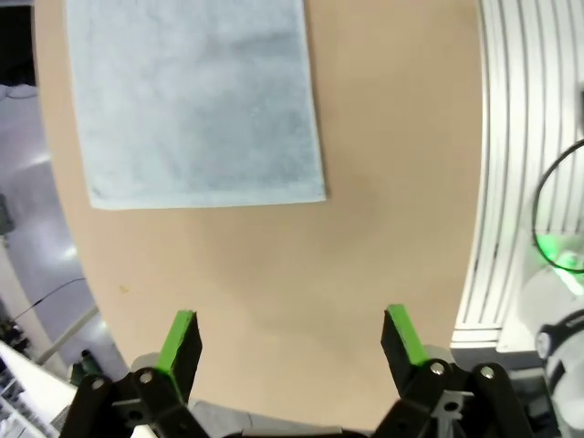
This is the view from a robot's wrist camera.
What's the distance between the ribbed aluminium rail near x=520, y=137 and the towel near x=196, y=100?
around 42.1 cm
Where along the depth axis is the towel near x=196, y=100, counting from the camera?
around 33.1 cm
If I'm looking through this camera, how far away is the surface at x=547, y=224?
around 39.8 cm
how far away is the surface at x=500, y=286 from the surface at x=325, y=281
around 32.1 cm
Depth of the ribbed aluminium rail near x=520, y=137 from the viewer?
around 36.9 cm
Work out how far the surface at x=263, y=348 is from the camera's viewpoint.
around 45.5 cm
